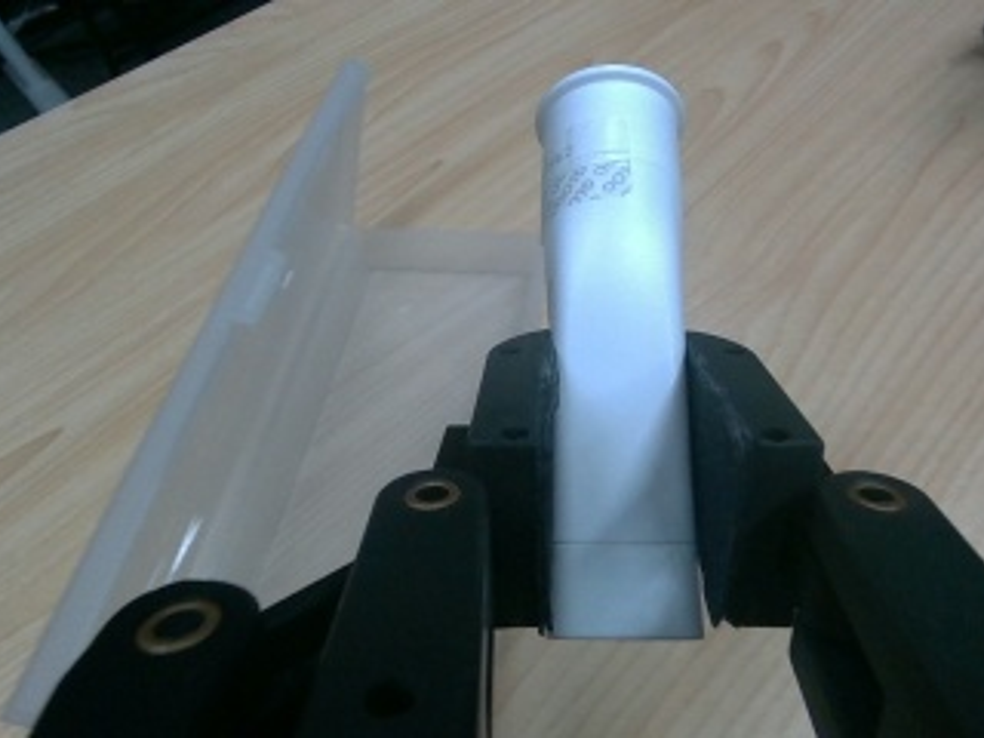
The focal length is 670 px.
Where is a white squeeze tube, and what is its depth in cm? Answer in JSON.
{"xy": [622, 588], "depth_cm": 8.6}
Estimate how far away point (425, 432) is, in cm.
21.3
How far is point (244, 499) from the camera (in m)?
0.192
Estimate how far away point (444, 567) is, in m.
0.062
